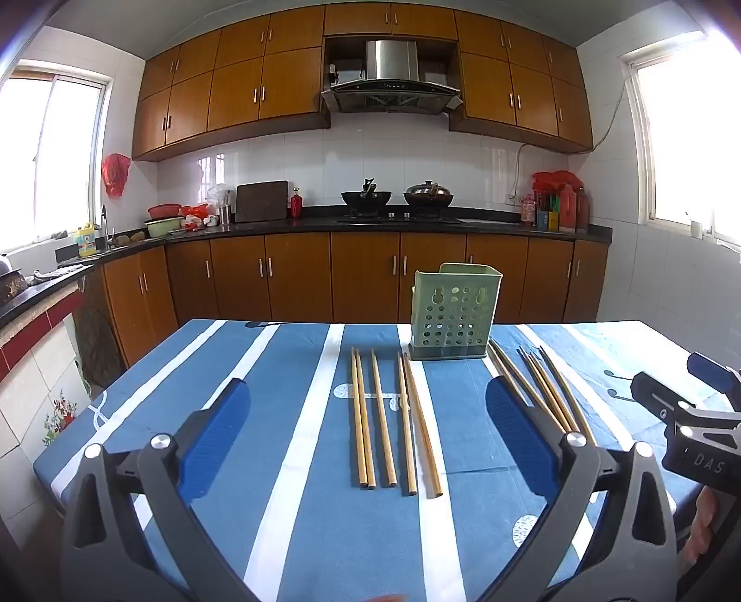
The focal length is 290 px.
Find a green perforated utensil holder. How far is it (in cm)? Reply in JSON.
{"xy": [454, 302], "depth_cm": 40.7}
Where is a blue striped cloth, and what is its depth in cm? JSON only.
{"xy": [286, 513], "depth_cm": 18.6}
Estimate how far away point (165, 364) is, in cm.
38.6
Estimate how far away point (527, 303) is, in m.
1.621
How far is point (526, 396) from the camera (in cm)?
33.4
